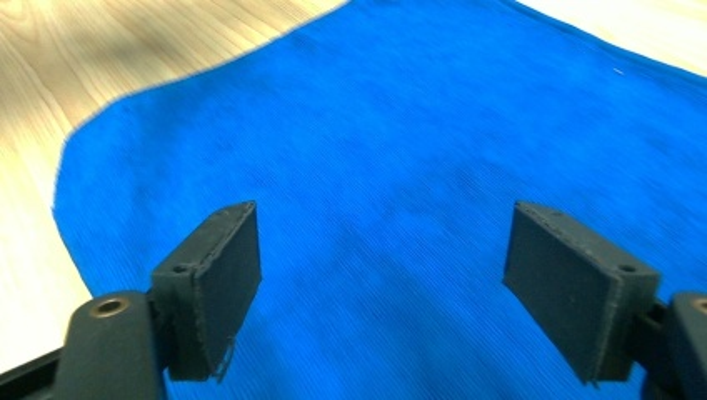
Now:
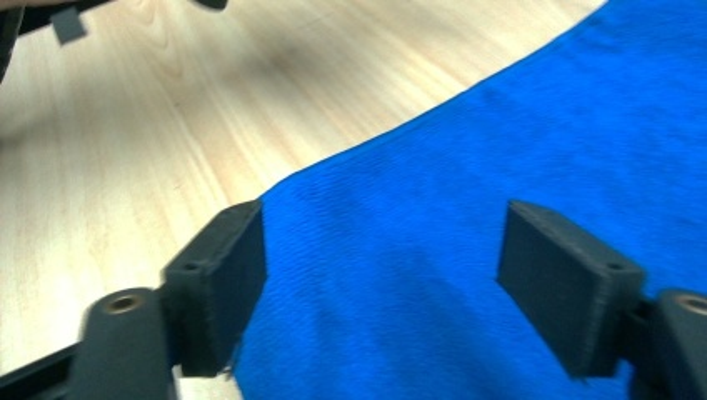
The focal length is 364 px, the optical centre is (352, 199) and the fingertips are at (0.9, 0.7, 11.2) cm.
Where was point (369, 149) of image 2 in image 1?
[195, 79]
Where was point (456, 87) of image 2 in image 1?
[270, 32]
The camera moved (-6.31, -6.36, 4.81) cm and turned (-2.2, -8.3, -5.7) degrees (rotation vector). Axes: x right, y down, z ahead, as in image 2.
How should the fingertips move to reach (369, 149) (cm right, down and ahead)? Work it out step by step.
Same point in image 1: (195, 79)
Lens distortion: small
Without the rotation = (195, 79) rotated by (2.2, 8.3, 5.7) degrees = (265, 57)
Shift in x = 265 - 369 = -104 px
Pixels from centre = 265 - 352 = -87 px
Depth = (focal length × move right - pixels from centre × move ahead) / shift = (364 × (-6.31) - (-87) × 4.81) / (-104) = (-2296.84 - (-418.47)) / (-104) = -1878.37 / (-104) = 18.1 cm
Right of the camera = (x - centre x) × depth / focal length = (369 - 352) × 18.1 / 364 = 0.8 cm
Down from the camera = (y - centre y) × depth / focal length = (149 - 199) × 18.1 / 364 = -2.5 cm
Offset = (right, down, depth) - fingertips = (0.8, -2.5, 18.1) - (0.9, 0.7, 11.2) = (-0.1, -3.2, 6.9) cm
Would the fingertips close on that exact spot? no
